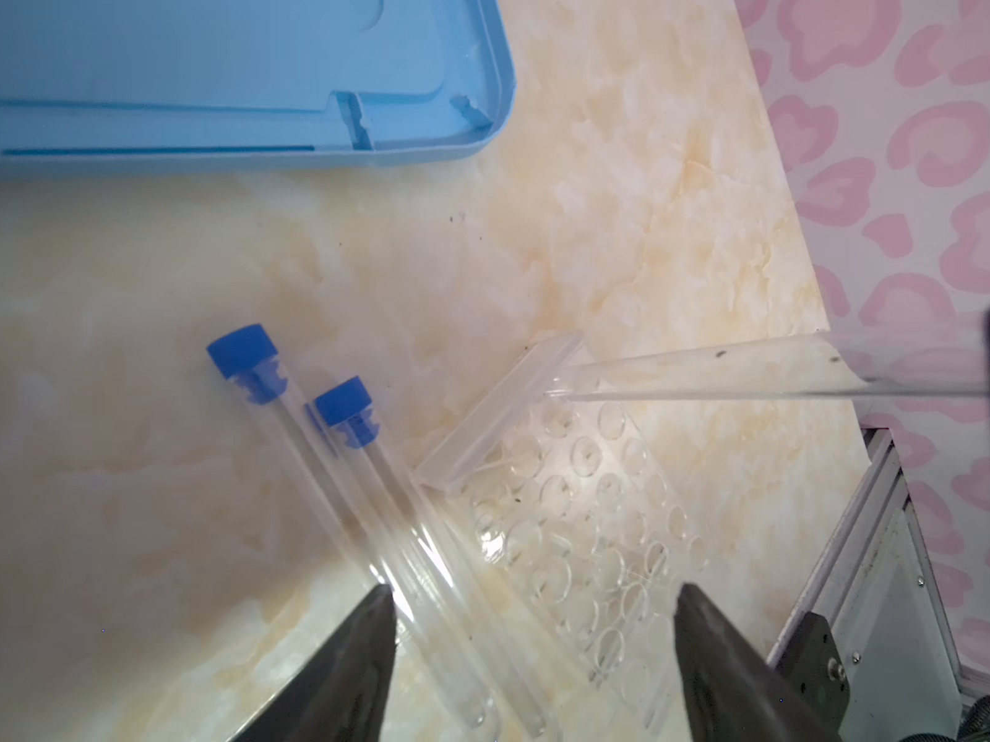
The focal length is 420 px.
The gripper tips — how far from the blue cap near (240, 349) in m?
0.106m

